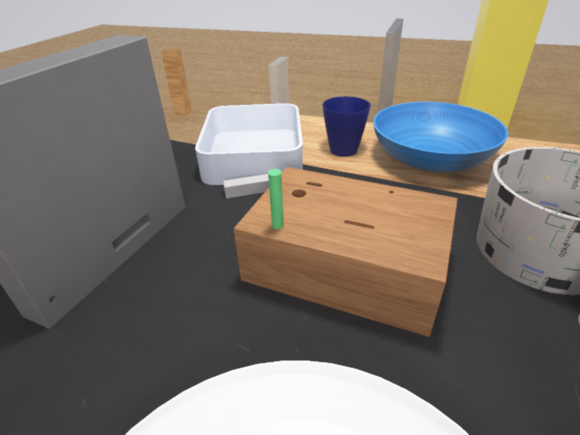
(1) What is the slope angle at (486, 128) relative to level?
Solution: 64 degrees.
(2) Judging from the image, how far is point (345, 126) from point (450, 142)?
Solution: 17cm.
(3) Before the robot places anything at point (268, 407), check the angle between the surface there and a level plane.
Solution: 19 degrees.
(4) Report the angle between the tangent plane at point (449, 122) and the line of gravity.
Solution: 37 degrees.
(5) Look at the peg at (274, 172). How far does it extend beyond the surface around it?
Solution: 5cm.
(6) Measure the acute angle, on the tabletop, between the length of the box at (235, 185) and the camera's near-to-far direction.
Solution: 77 degrees.
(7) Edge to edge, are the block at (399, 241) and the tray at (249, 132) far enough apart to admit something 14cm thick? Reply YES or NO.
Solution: NO.
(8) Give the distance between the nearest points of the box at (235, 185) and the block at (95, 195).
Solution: 5cm.
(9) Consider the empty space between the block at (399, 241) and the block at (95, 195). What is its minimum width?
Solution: 12cm.
